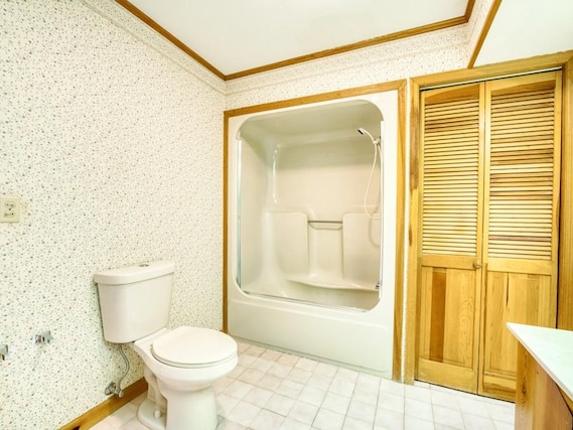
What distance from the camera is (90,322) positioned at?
127 cm

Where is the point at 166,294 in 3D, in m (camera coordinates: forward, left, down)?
(1.48, 0.70, 0.47)

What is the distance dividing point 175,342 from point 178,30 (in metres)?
1.86

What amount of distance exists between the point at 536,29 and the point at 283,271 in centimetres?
237

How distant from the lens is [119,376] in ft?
4.62

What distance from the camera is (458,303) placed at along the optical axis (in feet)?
5.02

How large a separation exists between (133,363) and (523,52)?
276 centimetres

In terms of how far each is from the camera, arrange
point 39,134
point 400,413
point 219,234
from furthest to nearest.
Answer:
1. point 219,234
2. point 400,413
3. point 39,134

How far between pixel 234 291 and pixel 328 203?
122 cm

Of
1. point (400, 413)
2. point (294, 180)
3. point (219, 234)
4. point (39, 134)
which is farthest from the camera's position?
point (294, 180)

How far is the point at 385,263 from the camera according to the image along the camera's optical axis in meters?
1.63

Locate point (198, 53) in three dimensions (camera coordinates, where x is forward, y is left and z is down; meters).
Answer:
(1.84, 0.64, -1.18)

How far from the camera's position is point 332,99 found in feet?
5.91

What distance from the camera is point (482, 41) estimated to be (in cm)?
124

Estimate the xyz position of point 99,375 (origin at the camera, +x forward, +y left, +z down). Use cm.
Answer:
(132, 98, 83)

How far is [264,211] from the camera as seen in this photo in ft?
8.68

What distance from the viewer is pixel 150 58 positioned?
155 cm

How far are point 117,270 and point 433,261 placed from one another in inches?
72.5

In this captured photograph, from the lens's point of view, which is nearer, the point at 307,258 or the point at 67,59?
the point at 67,59

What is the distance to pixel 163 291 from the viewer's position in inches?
57.2

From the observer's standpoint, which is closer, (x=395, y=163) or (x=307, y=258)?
(x=395, y=163)

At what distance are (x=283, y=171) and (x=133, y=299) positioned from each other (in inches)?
72.1

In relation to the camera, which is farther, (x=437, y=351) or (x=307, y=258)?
(x=307, y=258)
